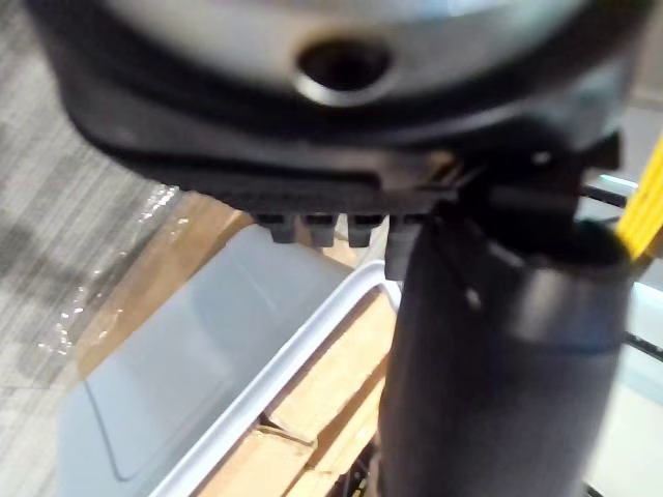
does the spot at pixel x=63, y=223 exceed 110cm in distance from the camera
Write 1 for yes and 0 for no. 0
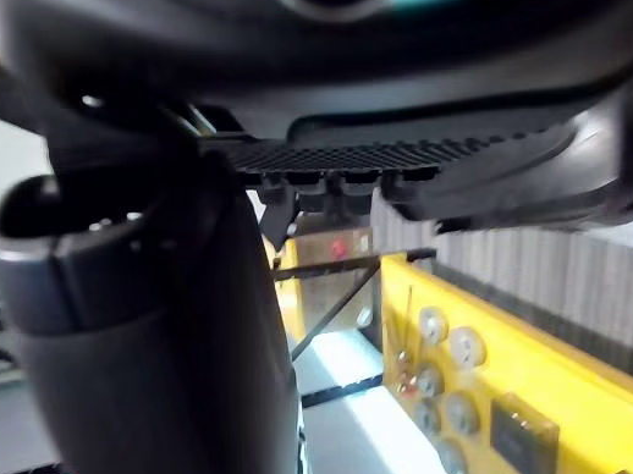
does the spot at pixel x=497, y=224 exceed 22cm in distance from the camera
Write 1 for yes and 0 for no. 0
